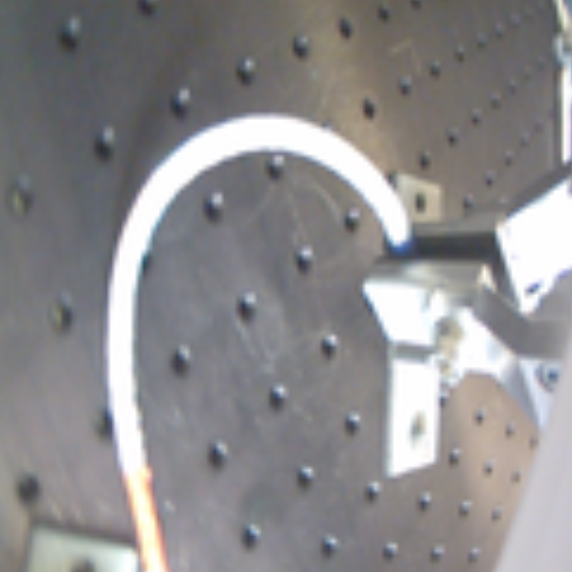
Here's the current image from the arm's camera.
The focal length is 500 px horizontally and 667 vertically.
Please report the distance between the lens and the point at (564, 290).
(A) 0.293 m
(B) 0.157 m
A
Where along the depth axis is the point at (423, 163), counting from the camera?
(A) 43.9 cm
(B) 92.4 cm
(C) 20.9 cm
C
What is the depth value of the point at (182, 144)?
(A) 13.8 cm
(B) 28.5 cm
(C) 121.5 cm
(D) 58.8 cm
A
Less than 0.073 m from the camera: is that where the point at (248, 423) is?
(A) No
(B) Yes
A
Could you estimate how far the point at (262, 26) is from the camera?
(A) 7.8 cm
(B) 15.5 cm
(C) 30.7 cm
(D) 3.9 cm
B
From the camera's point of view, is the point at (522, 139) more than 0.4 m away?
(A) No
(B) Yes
A
